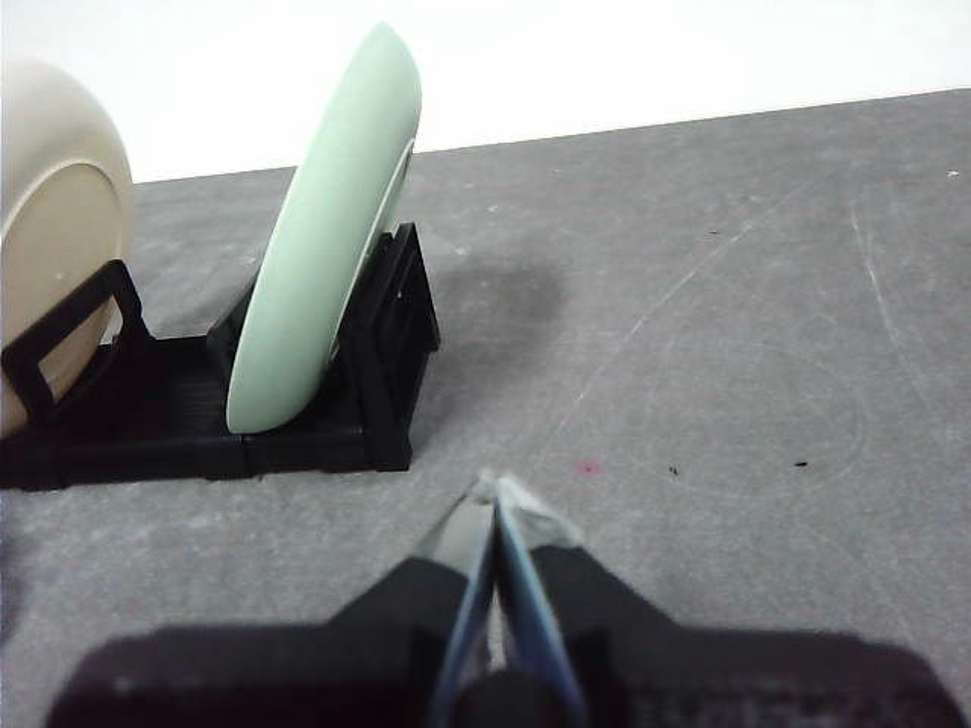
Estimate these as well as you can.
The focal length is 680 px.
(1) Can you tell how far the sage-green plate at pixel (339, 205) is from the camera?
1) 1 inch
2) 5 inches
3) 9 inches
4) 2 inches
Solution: 3)
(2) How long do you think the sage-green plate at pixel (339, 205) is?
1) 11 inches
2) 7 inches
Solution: 2)
